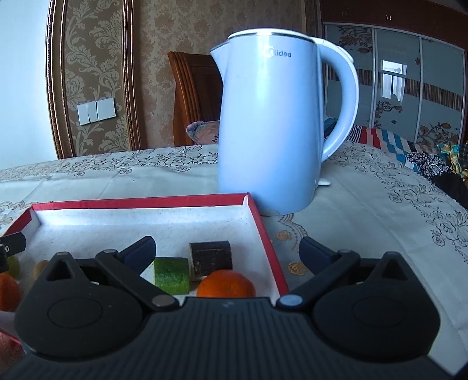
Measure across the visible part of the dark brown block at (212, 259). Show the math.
True span: about 3.1 cm
Edges: (191, 261), (231, 259)
Apparent span = sqrt((231 - 191)^2 + (261 - 259)^2) = 40 px
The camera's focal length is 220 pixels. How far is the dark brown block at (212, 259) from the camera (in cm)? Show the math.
Depth = focal length * true span / apparent span = 220 * 3.1 / 40 = 17.1 cm
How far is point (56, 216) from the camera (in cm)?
23.0
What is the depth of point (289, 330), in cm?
4.4
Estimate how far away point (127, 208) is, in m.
0.238
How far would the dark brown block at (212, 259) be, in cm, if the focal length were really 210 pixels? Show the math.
Depth = focal length * true span / apparent span = 210 * 3.1 / 40 = 16.3 cm
